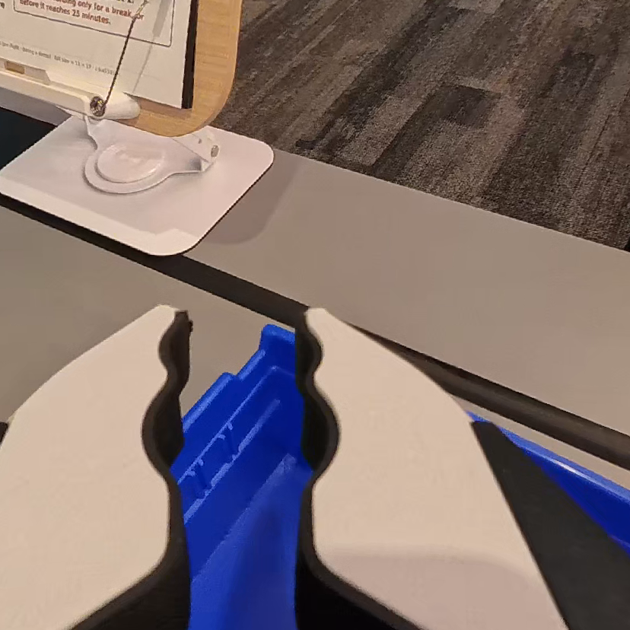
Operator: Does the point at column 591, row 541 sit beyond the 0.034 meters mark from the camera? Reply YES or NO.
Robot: YES
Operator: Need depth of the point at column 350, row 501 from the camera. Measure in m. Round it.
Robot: Roughly 0.08 meters.
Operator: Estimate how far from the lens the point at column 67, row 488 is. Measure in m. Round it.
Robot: Somewhere near 0.08 meters.
